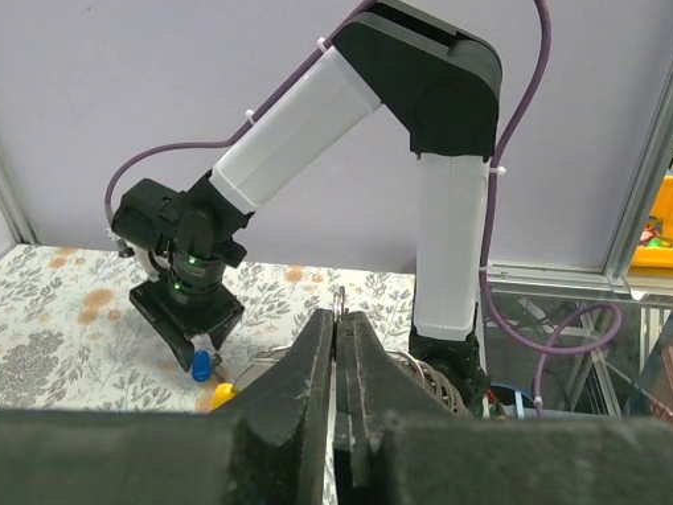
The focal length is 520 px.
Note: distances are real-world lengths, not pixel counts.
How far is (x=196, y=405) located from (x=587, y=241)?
0.61 m

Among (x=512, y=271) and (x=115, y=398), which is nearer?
(x=115, y=398)

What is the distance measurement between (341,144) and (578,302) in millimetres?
430

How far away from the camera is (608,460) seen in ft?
0.10

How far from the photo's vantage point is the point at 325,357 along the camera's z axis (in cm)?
10.5

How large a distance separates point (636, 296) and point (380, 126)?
459 mm

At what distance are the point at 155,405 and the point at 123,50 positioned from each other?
49.2 centimetres

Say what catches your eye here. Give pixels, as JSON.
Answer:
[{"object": "keyring", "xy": [339, 294]}]

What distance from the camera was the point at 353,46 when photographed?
13.86 inches

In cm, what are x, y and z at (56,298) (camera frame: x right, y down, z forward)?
(-43.1, 7.0, 79.2)

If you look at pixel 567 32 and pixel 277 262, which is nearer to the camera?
pixel 567 32

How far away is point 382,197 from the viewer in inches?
31.88

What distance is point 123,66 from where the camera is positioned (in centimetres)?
74.6

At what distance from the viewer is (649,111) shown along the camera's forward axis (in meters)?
0.66

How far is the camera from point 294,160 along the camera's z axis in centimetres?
43.3

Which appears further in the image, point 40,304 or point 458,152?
point 40,304

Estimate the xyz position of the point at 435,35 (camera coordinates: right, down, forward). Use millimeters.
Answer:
(72, -157, 370)

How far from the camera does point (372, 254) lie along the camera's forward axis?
873 millimetres
